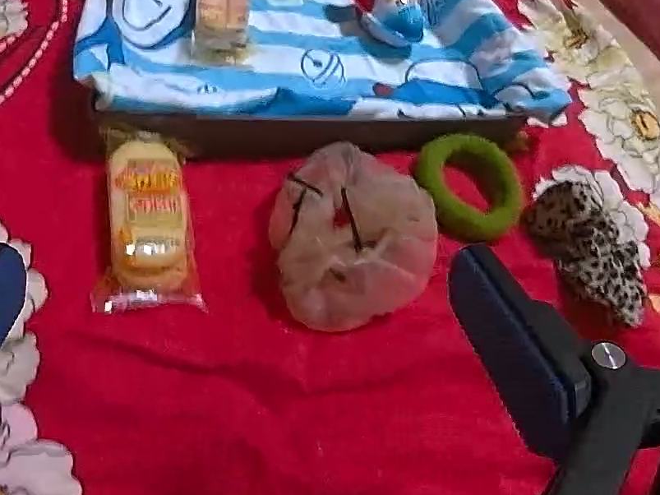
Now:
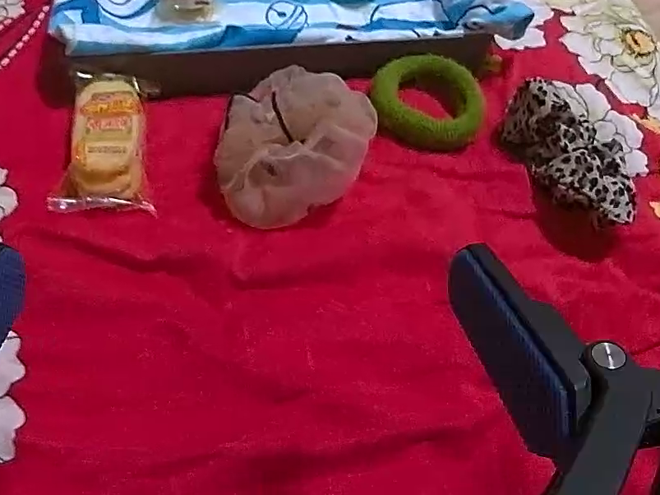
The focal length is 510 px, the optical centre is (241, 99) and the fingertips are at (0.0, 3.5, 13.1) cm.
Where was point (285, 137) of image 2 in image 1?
[355, 242]
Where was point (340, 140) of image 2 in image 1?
[413, 252]
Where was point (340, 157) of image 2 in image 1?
[412, 269]
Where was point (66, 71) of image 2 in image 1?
[95, 127]
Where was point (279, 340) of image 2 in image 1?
[346, 451]
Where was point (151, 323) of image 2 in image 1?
[216, 438]
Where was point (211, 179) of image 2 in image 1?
[268, 275]
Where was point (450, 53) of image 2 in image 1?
[491, 134]
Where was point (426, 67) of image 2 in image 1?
[468, 148]
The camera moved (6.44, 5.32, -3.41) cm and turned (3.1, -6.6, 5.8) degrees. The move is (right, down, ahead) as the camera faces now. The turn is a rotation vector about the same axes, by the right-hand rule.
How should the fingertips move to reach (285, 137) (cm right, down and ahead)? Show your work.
Match in image 1: (355, 242)
Lens distortion: small
With the camera's turn undone = (355, 242) rotated by (-3.1, 6.6, -5.8) degrees = (437, 262)
Shift in x = 437 − 285 = 152 px
Pixels from centre = 437 − 241 = 196 px
Depth = (focal length × move right − pixels from centre × move ahead) ÷ shift = (510 × 6.44 − 196 × (-3.41)) ÷ 152 = (3284.4 − (-668.36)) ÷ 152 = 3952.76 ÷ 152 = 26.0 cm
Right of the camera = (x − centre x) × depth ÷ focal length = (285 − 241) × 26.0 ÷ 510 = 2.2 cm
Down from the camera = (y − centre y) × depth ÷ focal length = (137 − 99) × 26.0 ÷ 510 = 1.9 cm
Offset = (right, down, depth) − fingertips = (2.2, 1.9, 26.0) − (0.0, 3.5, 13.1) = (2.2, -1.6, 12.9) cm
Would the fingertips close on that exact spot? no
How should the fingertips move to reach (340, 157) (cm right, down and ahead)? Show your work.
Match in image 1: (412, 269)
Lens distortion: too large to triangulate
Estimated depth ≈ 24.1 cm
Right of the camera = (x − centre x) × depth ÷ focal length = (340 − 241) × 24.1 ÷ 510 = 4.7 cm
Down from the camera = (y − centre y) × depth ÷ focal length = (157 − 99) × 24.1 ÷ 510 = 2.7 cm
Offset = (right, down, depth) − fingertips = (4.7, 2.7, 24.1) − (0.0, 3.5, 13.1) = (4.7, -0.8, 11.0) cm
Would the fingertips close on that exact spot? no
